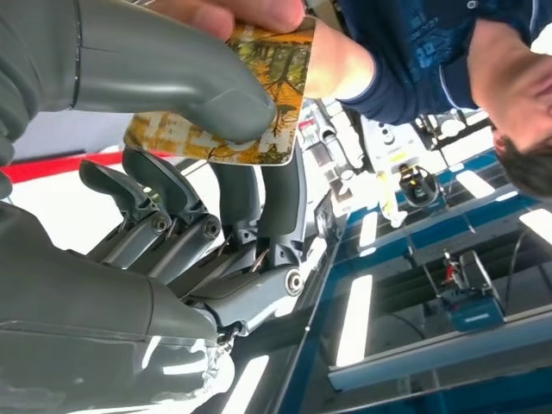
Question: Tell me how far into the scene point (417, 106) sits, measured from the camera. Use inches.
Answer: about 30.0 in

Question: Measure the straight-line distance from point (417, 106) to point (468, 72). Use inches.
Answer: about 4.1 in

Question: Distance, point (453, 49) to point (430, 60) (inches)?
Answer: about 1.6 in

Question: Let me know the depth of point (468, 72). Use inches.
Answer: about 27.4 in

Question: Please tell me the depth of point (430, 60) as seen from the camera. Use inches.
Answer: about 27.9 in

Question: Say the depth of point (453, 49). Use inches.
Answer: about 27.4 in

